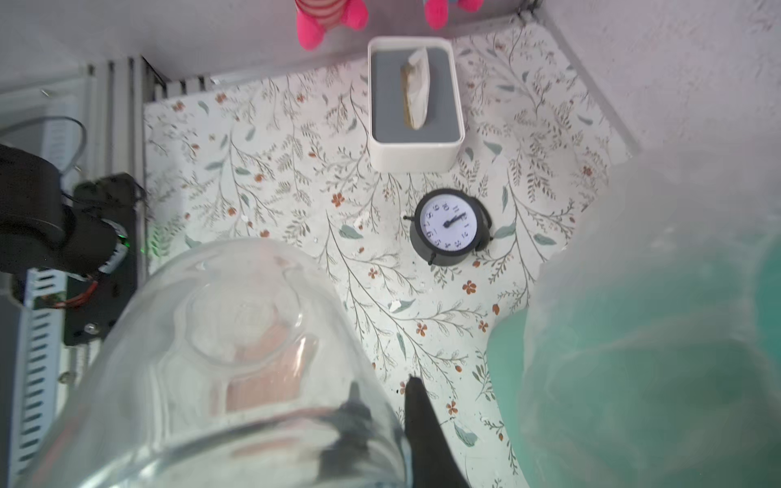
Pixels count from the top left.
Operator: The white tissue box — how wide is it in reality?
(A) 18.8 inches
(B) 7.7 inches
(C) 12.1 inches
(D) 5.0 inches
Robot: D
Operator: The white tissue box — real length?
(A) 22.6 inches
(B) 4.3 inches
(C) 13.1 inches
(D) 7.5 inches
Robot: D
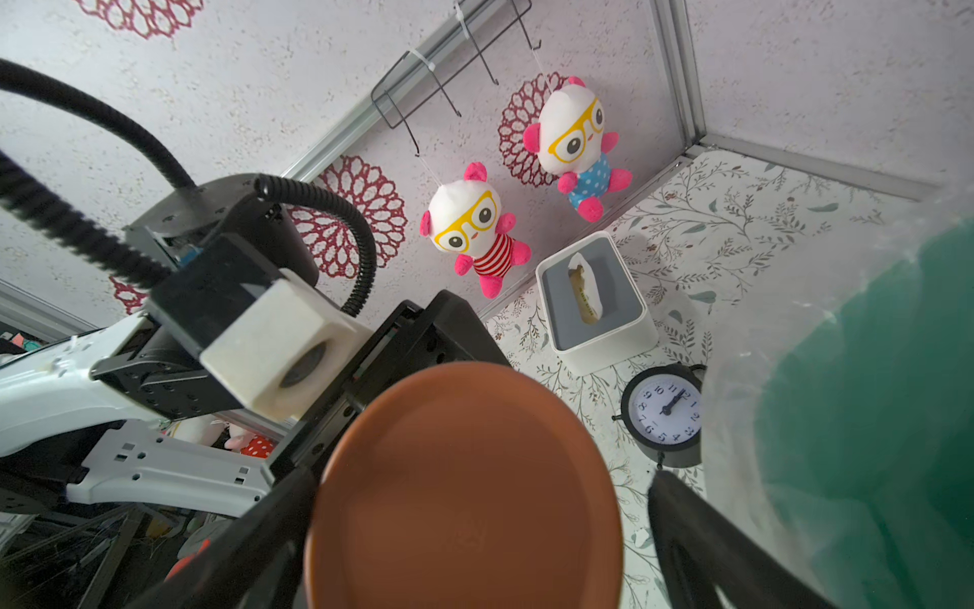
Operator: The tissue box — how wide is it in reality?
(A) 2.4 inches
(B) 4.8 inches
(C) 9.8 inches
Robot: B
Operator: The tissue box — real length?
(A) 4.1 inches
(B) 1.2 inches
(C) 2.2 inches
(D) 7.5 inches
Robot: D
